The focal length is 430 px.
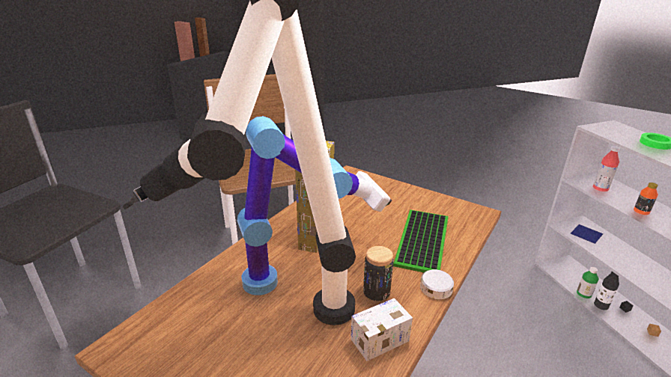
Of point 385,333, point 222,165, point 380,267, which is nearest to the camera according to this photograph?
point 222,165

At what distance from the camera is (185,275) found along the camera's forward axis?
2.09 meters

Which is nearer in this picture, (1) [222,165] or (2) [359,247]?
(1) [222,165]

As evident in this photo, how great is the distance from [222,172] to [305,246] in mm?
682

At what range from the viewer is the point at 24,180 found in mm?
1804

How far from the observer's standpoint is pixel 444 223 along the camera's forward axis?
1.39 m

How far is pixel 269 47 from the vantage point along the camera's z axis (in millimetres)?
662

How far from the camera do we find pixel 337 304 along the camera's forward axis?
1.02 m

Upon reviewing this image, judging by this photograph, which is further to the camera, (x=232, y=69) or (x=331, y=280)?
(x=331, y=280)

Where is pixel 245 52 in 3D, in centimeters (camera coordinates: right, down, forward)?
(-13.5, -20.4, 63.9)

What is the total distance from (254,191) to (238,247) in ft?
1.20

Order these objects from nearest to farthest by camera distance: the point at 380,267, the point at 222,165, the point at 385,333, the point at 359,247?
the point at 222,165
the point at 385,333
the point at 380,267
the point at 359,247

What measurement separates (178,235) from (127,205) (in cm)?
168.3

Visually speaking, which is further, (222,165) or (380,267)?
(380,267)

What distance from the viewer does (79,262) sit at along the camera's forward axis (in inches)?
83.96

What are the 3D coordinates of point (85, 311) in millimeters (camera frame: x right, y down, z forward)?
(-1102, 544, 1881)

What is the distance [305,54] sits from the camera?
0.74 meters

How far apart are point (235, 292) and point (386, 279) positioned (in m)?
0.40

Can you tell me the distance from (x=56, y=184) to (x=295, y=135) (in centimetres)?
163.4

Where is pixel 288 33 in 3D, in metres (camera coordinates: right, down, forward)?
(-0.077, -0.255, 0.701)

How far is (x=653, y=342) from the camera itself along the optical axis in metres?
1.76

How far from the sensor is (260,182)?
0.97m

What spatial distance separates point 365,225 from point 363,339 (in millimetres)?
515
